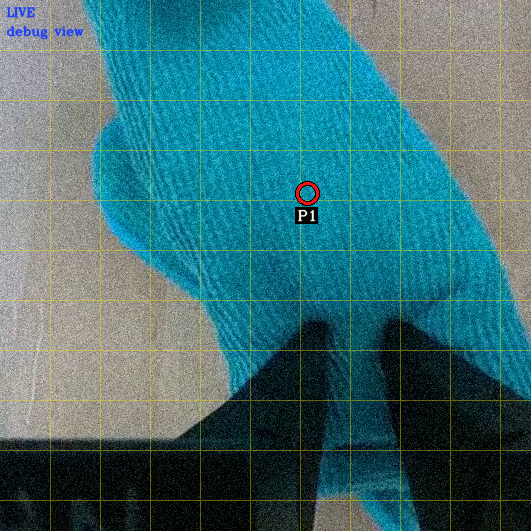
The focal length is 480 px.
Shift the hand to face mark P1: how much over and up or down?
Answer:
1.1 cm left and 3.6 cm up.
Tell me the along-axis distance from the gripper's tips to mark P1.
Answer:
About 0.5 cm.
